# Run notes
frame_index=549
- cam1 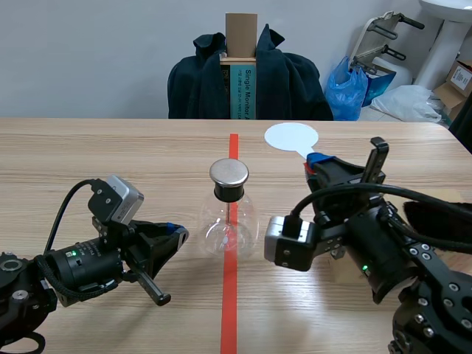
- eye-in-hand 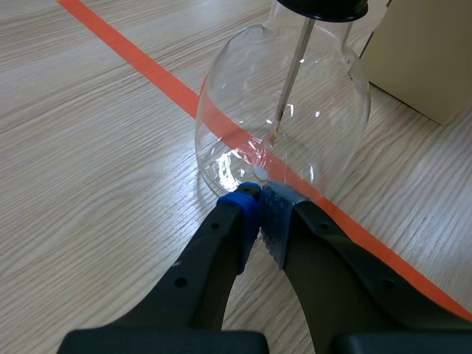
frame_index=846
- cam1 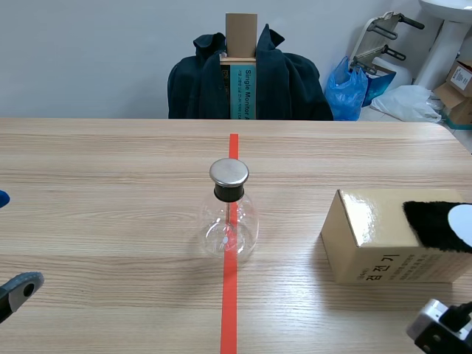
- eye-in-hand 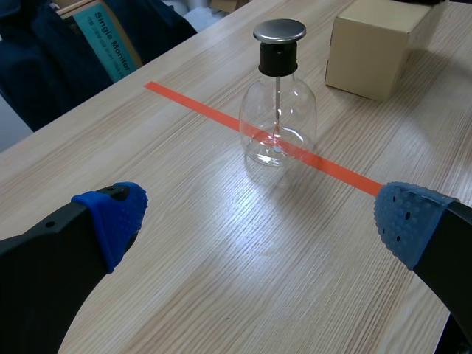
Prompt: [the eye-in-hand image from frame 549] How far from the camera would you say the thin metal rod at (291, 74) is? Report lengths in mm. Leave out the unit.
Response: 122

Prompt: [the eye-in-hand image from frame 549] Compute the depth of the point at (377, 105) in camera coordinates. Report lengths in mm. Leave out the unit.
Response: 262

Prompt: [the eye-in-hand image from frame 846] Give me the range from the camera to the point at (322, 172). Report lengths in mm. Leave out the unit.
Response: 352

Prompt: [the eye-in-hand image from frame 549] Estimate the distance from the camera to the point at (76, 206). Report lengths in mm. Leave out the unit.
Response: 177

